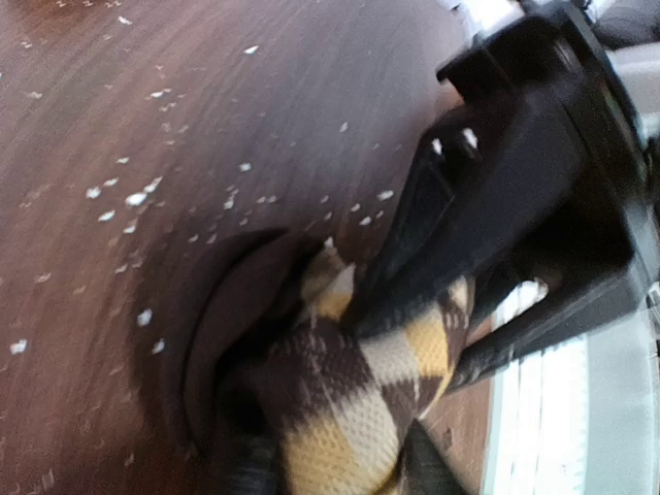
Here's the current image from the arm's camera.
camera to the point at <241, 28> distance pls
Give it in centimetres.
The camera is 15.6 cm from the point at <241, 28>.
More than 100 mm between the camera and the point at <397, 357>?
No.
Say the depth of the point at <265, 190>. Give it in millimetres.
Looks like 131 mm.
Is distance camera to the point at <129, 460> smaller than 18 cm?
Yes.
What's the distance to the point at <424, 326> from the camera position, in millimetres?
I'd estimate 86 mm.
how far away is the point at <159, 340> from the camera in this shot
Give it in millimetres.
Close to 93 mm.
